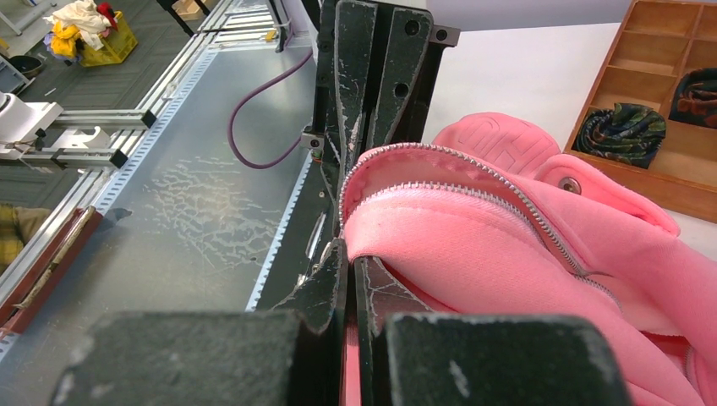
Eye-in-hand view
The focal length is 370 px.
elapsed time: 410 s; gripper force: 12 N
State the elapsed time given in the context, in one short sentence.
The elapsed time is 410 s.
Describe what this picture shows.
A black gripper holds a pink zippered item beside a white surface with a wooden compartment tray, with a scuffed metal surface to the left and a yellow bin of fabric in the background.
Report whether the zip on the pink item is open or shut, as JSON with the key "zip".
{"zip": "open"}
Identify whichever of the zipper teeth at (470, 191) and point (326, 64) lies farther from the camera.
Point (326, 64).
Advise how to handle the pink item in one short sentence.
Grip the soft fabric gently and keep the jaws from snagging the zipper teeth.
